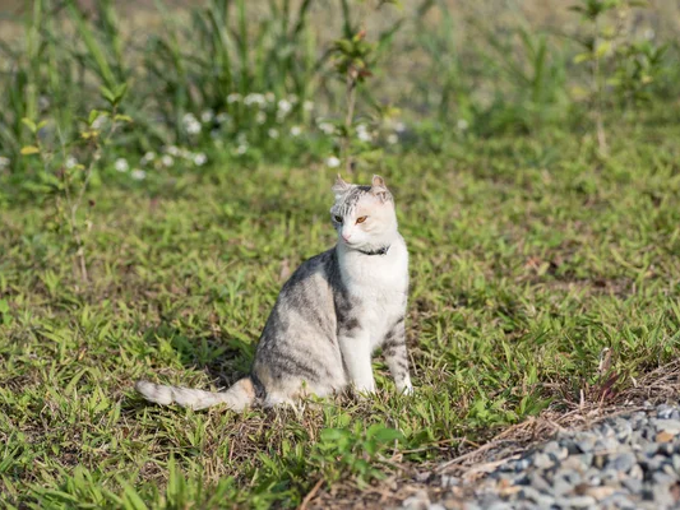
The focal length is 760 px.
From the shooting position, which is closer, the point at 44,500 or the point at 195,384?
the point at 44,500

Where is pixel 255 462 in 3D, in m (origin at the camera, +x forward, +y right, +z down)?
(2.94, -0.32, 0.80)

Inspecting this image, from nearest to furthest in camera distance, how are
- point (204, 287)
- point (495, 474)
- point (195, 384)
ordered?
point (495, 474) < point (195, 384) < point (204, 287)

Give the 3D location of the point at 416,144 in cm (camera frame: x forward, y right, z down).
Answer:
(700, 70, -102)

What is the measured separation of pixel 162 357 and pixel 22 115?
358 centimetres

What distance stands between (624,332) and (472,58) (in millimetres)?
5873

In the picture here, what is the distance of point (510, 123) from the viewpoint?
7.12 metres

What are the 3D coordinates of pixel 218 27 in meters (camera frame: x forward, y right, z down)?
(6.68, -1.06, -1.99)

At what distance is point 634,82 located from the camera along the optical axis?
6127 mm

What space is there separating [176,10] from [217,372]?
21.9ft

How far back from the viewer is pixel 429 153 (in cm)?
669

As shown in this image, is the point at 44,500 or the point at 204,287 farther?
the point at 204,287

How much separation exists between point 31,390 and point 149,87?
4230 millimetres

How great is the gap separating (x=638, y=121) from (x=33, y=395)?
5733 millimetres

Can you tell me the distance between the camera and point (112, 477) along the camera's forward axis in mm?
2943

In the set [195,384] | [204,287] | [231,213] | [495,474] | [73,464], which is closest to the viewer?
[495,474]

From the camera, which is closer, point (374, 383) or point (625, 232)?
point (374, 383)

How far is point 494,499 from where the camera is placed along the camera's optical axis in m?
2.27

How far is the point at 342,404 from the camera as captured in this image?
131 inches

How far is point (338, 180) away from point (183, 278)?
68.3 inches

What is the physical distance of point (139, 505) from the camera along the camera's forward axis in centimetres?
245

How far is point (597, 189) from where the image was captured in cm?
550

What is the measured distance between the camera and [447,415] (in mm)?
2869
